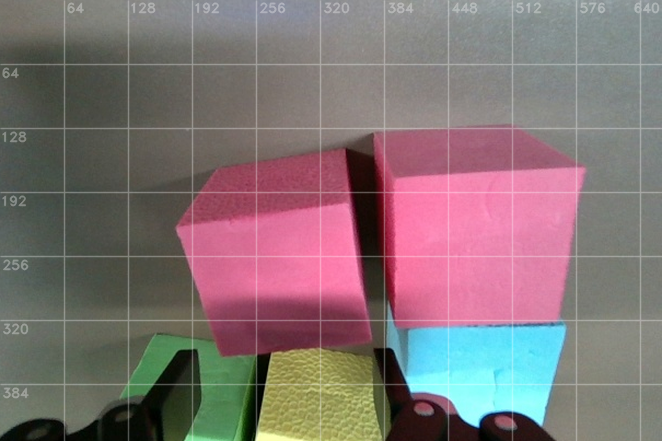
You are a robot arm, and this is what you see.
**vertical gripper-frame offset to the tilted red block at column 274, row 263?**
Up 4.4 centimeters.

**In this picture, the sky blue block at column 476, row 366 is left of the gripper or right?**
Right.

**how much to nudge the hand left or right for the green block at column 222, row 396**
Left 3.4 centimeters.

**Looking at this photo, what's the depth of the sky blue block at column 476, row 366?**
16.4 centimeters.

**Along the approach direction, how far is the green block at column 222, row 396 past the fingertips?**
4.0 centimeters.

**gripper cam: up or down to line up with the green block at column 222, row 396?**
Down.

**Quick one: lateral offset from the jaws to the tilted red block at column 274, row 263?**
Left 0.3 centimeters.

